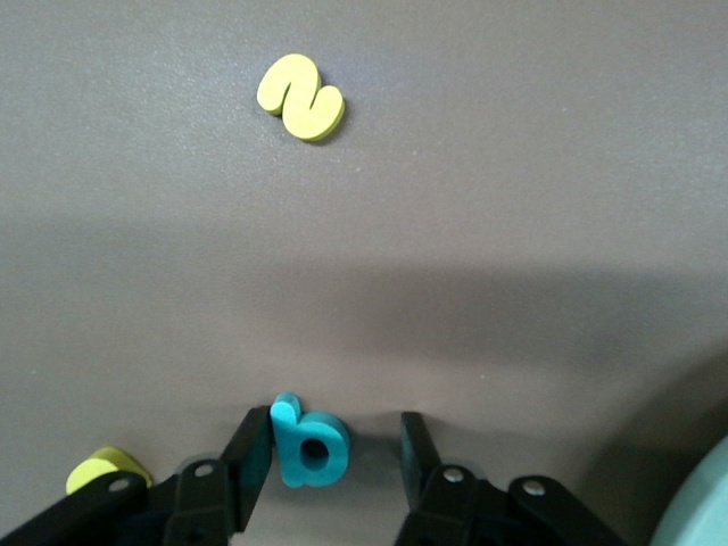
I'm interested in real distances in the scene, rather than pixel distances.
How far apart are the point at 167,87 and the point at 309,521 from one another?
159 mm

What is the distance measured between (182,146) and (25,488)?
145 mm

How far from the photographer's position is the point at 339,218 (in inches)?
5.65

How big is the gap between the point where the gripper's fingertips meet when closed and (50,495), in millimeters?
113

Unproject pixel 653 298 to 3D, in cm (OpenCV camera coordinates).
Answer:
(9.2, 0.8, 14.0)

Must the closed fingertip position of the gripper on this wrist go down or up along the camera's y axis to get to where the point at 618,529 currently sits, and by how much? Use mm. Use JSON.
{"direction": "down", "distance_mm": 28}

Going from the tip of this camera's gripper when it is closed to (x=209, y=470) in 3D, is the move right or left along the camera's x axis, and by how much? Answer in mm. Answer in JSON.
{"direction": "left", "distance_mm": 31}

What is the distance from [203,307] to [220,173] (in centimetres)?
4.6

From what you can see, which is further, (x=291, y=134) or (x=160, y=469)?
(x=160, y=469)

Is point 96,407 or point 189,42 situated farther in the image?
point 96,407

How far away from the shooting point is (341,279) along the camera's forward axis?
5.77 inches

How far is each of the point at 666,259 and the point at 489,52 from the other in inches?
3.34

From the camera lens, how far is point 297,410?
5.95 inches

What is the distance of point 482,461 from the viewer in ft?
0.498

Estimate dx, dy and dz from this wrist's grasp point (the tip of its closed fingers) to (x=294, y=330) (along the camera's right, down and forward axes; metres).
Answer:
(-0.014, -0.041, -0.013)

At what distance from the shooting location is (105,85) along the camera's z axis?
0.143 m

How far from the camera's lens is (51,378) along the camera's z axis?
160 mm

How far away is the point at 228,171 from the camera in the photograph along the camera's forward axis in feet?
0.473

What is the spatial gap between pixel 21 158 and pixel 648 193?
0.206 meters

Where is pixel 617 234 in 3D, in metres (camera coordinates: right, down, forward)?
(0.079, -0.013, 0.138)

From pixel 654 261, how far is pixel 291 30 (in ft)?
0.443

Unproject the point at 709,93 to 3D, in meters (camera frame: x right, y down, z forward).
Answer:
(0.102, -0.054, 0.130)

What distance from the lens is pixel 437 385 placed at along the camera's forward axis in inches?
5.88

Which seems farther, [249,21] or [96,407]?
[96,407]

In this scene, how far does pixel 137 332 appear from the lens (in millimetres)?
155
